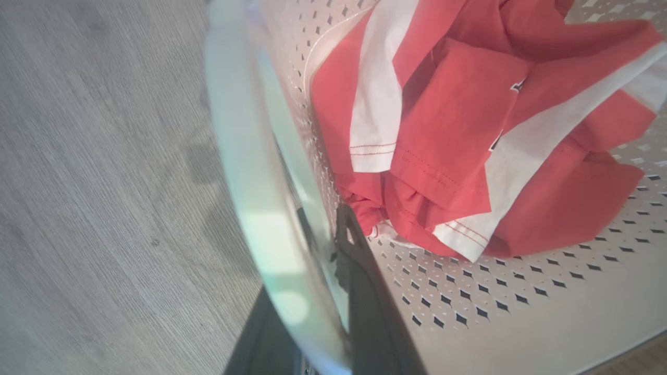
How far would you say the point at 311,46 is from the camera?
16.3 centimetres

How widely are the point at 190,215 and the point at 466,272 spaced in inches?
11.65

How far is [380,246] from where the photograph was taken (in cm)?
18.8

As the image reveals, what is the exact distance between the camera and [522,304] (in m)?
0.140

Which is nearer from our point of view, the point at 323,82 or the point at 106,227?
the point at 323,82

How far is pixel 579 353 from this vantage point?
0.105 meters

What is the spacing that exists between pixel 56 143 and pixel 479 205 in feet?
1.374

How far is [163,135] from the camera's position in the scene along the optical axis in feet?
0.936

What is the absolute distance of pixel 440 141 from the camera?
0.474 feet

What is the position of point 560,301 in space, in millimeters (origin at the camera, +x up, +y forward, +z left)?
(-67, 135, -126)

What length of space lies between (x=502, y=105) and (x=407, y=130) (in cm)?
5.0

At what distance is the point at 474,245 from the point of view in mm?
159

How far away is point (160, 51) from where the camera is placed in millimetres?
267

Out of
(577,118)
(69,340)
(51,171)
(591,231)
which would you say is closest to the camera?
(577,118)

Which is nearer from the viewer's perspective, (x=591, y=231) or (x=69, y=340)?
(x=591, y=231)

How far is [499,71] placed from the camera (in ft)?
0.428

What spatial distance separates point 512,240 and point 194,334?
1.288ft

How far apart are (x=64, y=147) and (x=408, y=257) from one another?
0.377 m

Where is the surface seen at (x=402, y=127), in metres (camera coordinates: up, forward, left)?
(0.031, 0.149, -0.041)

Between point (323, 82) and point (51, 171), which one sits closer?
point (323, 82)

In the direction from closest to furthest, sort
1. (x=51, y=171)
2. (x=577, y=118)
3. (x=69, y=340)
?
(x=577, y=118) < (x=51, y=171) < (x=69, y=340)

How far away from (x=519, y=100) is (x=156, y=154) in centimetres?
33.9

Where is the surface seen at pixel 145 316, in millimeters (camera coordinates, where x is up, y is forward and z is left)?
(-181, 326, 247)
